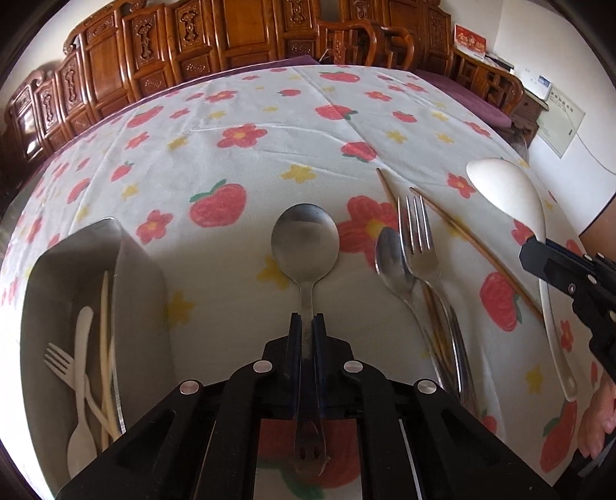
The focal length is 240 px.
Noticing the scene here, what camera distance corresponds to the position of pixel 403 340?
0.127m

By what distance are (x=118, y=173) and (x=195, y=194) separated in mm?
154

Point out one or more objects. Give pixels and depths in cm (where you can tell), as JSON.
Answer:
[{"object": "metal fork", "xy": [418, 239], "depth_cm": 14.9}, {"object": "metal tray", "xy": [143, 277], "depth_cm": 11.1}, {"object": "small metal spoon", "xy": [391, 256], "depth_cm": 14.3}, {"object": "white cloth", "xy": [270, 112], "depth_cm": 26.1}, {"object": "white fork", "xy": [62, 365]}, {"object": "large metal spoon", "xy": [305, 239], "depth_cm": 15.0}]

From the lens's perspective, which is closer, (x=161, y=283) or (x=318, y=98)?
(x=161, y=283)

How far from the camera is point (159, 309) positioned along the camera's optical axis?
0.124 m

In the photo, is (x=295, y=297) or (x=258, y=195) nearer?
(x=295, y=297)

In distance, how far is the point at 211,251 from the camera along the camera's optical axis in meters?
0.156

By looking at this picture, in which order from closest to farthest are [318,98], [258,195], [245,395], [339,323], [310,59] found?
1. [245,395]
2. [339,323]
3. [258,195]
4. [318,98]
5. [310,59]

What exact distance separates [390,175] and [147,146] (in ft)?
0.999

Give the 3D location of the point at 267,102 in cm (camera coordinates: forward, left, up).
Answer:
(27.7, 5.7, 22.5)

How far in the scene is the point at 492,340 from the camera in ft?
0.400

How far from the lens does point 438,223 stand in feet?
0.560

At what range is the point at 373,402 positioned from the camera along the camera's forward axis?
61mm

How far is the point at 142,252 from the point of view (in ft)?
0.402

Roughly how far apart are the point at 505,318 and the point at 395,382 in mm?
131

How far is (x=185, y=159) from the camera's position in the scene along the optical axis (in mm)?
213

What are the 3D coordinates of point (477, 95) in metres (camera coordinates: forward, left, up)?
(0.712, -0.830, 0.812)

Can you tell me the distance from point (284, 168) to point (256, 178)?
0.027 m
